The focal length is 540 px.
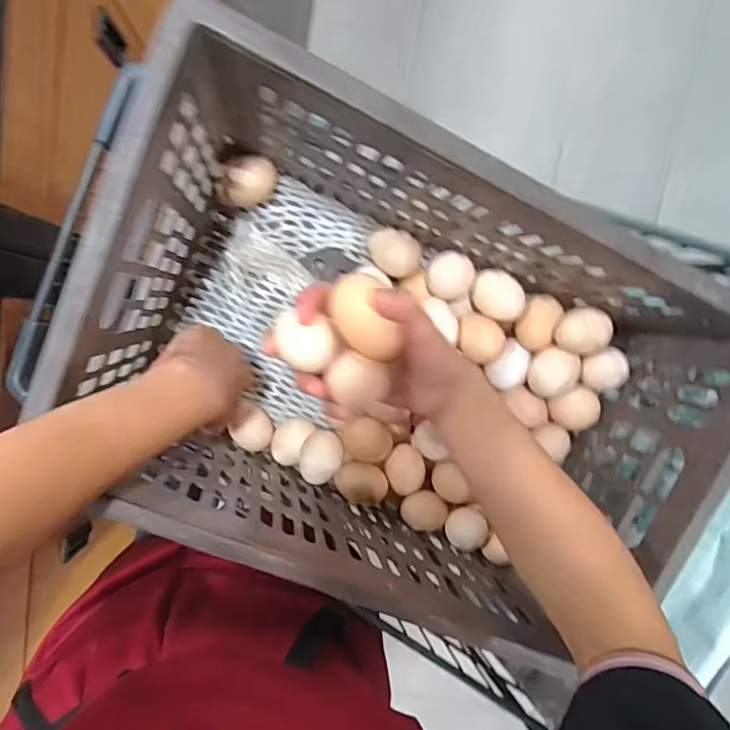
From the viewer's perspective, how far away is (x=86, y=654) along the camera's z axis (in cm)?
36.9

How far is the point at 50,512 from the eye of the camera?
0.828 feet

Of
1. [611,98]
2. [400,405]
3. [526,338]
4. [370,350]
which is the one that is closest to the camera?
[370,350]

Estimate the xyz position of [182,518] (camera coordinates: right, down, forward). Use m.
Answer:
(-0.124, 0.105, 0.347)

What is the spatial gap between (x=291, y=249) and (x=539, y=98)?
0.993 m

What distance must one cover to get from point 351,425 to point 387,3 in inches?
44.05

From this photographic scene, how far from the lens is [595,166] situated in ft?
4.242

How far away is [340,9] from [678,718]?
4.511 ft

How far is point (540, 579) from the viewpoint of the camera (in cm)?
35.7

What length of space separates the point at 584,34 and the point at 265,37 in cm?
117.5

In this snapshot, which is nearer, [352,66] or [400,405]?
[400,405]

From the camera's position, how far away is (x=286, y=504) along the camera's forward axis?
0.445m

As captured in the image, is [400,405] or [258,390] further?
[258,390]

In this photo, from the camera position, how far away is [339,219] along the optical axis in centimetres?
56.7

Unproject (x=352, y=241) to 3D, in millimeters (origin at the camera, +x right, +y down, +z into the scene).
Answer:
(-15, -123, 570)

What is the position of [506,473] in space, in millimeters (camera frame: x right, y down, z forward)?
(95, 76, 369)

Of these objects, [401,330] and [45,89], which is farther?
[45,89]

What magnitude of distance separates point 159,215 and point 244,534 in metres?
0.242

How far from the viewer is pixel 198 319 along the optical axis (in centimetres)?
55.1

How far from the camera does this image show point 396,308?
33.8 centimetres

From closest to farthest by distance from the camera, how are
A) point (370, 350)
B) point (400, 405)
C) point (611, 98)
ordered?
1. point (370, 350)
2. point (400, 405)
3. point (611, 98)

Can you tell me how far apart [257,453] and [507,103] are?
3.630 feet

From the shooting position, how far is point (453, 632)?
382mm
